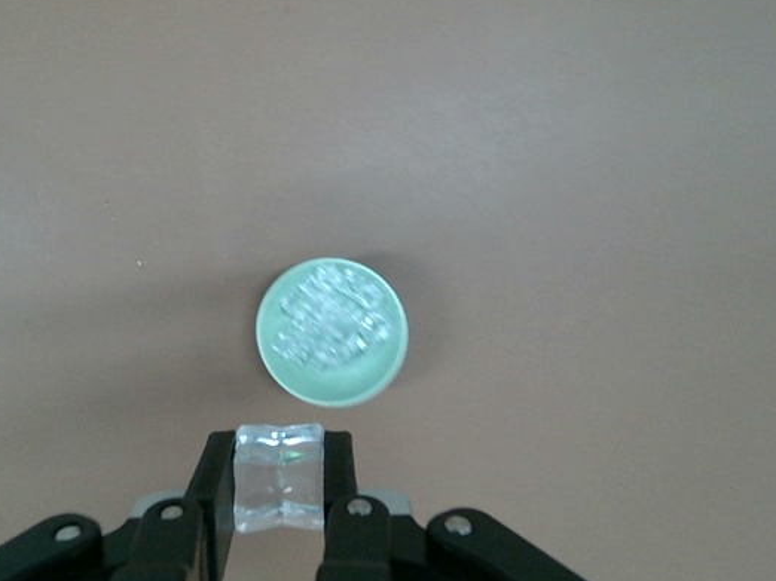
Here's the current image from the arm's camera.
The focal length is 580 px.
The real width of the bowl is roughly 136mm.
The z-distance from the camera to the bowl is 536mm.
